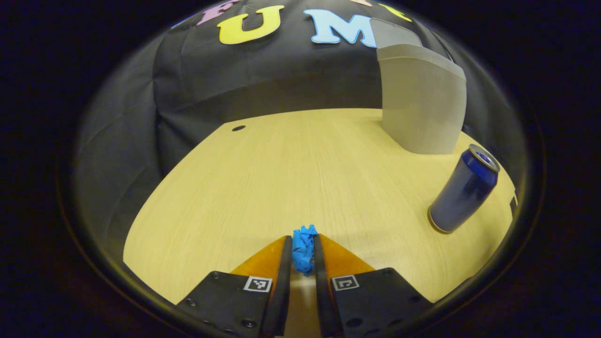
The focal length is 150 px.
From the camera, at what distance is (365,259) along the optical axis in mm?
121

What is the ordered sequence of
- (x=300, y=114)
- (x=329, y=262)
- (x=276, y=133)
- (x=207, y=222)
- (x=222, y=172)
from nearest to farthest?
(x=329, y=262) → (x=207, y=222) → (x=222, y=172) → (x=276, y=133) → (x=300, y=114)

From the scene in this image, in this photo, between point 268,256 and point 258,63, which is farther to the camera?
point 258,63

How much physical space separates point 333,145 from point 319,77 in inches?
17.55

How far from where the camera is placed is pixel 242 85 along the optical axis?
20.98 inches

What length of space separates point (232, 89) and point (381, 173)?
70.6 cm

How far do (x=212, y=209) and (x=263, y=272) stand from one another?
0.17 metres

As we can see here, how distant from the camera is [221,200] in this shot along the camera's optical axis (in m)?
0.22

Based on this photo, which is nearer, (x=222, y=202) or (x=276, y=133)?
(x=222, y=202)

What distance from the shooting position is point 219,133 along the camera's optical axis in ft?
1.69

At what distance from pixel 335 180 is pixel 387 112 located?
0.958 feet

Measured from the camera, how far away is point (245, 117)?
65.0 cm

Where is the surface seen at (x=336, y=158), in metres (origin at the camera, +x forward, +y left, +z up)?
(0.282, -0.069, 0.032)

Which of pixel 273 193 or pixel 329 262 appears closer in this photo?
pixel 329 262

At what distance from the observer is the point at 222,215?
191 millimetres

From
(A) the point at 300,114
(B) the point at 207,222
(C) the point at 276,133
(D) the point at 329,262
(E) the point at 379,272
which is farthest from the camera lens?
(A) the point at 300,114

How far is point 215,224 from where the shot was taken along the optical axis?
177mm

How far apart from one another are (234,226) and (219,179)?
5.37 inches

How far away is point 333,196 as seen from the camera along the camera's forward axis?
0.666ft

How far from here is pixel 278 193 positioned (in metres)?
0.22

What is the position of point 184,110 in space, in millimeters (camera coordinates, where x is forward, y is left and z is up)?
(571, 641, 393)

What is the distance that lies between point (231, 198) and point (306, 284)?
0.590 ft

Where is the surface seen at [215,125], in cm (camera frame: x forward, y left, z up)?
(66.6, 45.1, 28.7)
